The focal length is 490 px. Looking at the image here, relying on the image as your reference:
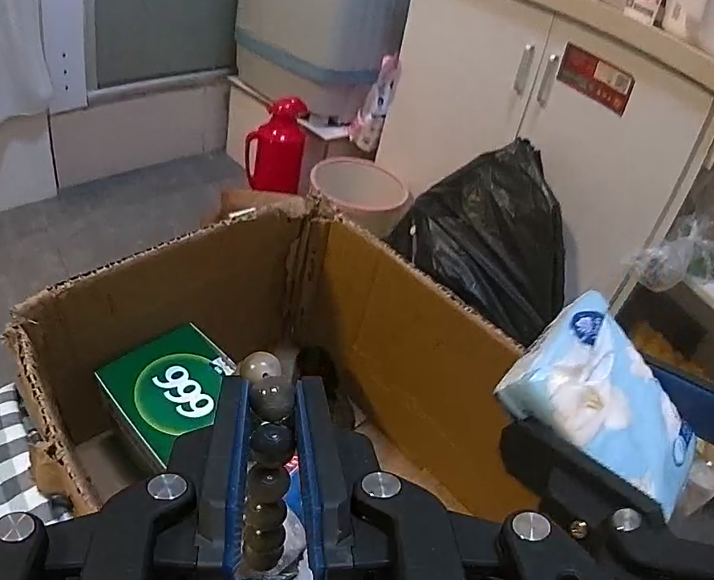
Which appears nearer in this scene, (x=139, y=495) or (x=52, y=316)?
(x=139, y=495)

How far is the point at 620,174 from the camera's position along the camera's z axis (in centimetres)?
78.7

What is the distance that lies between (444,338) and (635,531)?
21.8 centimetres

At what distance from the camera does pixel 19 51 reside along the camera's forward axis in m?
0.876

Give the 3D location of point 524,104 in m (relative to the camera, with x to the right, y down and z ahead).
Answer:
(0.338, -0.350, 0.880)

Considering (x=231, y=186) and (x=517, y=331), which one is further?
(x=231, y=186)

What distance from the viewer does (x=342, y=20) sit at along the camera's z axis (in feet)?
3.306

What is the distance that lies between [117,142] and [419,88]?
883 millimetres

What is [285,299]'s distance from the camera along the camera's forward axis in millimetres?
379

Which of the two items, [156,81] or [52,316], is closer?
[52,316]

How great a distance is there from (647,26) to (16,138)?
1.433m

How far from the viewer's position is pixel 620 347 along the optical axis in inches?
5.70

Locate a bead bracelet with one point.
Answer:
(268, 480)

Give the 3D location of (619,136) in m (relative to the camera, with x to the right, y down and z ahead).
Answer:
(0.478, -0.258, 0.761)

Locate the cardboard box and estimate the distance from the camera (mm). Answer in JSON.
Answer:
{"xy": [416, 327], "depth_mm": 319}

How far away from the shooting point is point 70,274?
3.355ft

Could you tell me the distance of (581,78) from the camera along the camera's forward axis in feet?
2.535

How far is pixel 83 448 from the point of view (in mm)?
303

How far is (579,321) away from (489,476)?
0.209m
